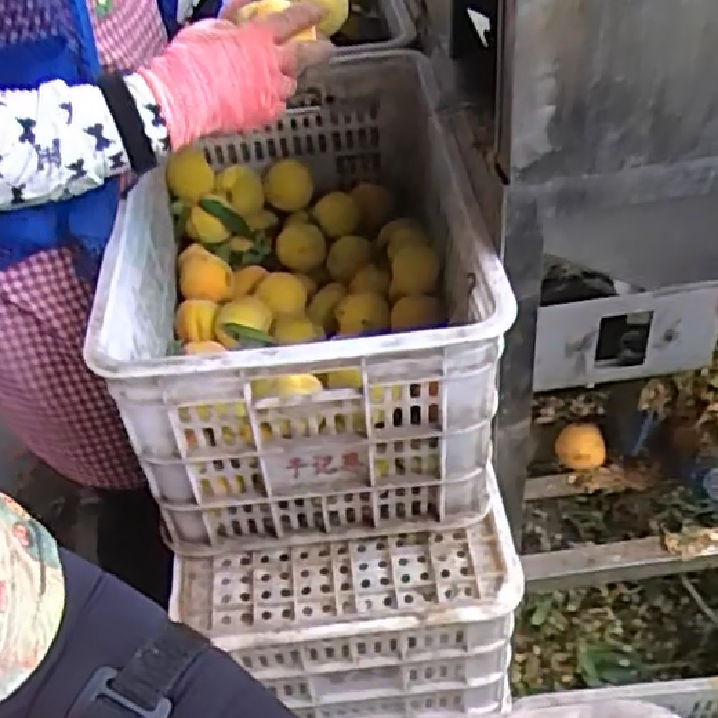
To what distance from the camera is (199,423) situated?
2.463 feet

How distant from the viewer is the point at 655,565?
1.179m

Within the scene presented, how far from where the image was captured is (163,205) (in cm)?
97.8

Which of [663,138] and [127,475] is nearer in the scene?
[663,138]

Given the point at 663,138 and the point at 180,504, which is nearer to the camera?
the point at 663,138

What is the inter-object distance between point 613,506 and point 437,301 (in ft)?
3.394

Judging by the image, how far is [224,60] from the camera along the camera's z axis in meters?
0.687

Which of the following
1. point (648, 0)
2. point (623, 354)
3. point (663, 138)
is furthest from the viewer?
point (623, 354)

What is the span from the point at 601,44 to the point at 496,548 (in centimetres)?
49.5

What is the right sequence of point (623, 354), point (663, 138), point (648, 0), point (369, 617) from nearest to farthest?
point (648, 0)
point (663, 138)
point (369, 617)
point (623, 354)

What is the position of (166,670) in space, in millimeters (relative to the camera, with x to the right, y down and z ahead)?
(-81, 131, 347)

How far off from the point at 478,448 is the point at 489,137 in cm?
28.8

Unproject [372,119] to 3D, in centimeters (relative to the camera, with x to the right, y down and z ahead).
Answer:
(1.6, -30.3, 109.7)

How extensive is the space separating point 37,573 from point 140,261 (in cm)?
56.7

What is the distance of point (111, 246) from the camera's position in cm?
80.1

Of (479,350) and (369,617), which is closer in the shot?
(479,350)

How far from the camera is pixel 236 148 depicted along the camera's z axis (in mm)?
1110

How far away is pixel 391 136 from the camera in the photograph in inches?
43.33

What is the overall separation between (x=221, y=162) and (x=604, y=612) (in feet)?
3.709

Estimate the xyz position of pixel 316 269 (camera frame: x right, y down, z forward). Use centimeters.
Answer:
(-5.5, -11.5, 111.4)

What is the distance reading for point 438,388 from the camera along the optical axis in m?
0.752

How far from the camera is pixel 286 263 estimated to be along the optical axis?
1.096 m

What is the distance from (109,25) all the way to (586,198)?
0.441 metres
